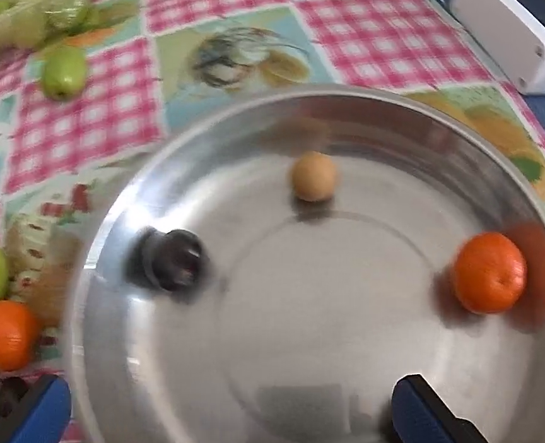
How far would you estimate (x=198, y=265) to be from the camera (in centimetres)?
17.4

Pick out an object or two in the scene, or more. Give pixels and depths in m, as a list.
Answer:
- small brown fruit (314, 175): 0.186 m
- white box (508, 30): 0.229 m
- dark plum (174, 259): 0.169 m
- bowl (325, 339): 0.169 m

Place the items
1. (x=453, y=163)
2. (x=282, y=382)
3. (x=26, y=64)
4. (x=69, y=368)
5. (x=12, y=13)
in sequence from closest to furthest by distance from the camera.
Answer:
(x=69, y=368)
(x=282, y=382)
(x=453, y=163)
(x=12, y=13)
(x=26, y=64)

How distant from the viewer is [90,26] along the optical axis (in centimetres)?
31.3

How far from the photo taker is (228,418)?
153mm

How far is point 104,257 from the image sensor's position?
0.542 feet

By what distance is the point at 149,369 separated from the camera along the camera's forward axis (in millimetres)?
163

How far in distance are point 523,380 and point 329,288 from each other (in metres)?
0.108

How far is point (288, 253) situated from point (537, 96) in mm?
237

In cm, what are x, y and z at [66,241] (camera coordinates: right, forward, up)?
(-11.9, 20.2, -0.9)

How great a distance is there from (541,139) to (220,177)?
21.9 cm

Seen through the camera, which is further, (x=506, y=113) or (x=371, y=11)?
(x=371, y=11)

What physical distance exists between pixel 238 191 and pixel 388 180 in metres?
0.081

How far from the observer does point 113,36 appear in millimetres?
293

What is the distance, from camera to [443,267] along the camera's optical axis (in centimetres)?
18.1

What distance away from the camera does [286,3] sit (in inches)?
11.56

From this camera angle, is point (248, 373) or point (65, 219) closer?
point (248, 373)

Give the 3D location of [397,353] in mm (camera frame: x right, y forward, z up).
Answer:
(59, 163, -58)
